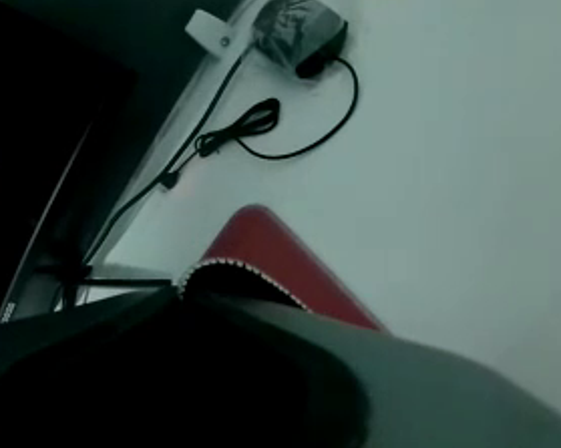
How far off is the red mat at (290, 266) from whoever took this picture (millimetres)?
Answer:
Estimated at 196 mm.
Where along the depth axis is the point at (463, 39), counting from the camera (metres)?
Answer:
I'd estimate 0.154 m.
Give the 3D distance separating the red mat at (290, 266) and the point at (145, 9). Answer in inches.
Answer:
My estimate is 11.7 in.
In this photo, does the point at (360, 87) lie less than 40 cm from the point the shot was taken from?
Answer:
Yes
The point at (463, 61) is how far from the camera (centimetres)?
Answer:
Depth: 15.3 cm.
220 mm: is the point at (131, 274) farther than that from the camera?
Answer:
Yes
